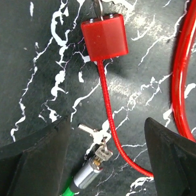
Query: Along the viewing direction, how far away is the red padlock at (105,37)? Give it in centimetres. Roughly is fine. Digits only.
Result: 14
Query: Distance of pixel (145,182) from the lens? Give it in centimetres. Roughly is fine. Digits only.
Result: 26
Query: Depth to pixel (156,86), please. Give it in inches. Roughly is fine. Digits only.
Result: 7
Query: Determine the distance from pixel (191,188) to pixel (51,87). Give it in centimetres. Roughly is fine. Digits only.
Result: 15
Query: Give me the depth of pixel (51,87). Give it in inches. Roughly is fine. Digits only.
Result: 7
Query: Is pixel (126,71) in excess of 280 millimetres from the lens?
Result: no
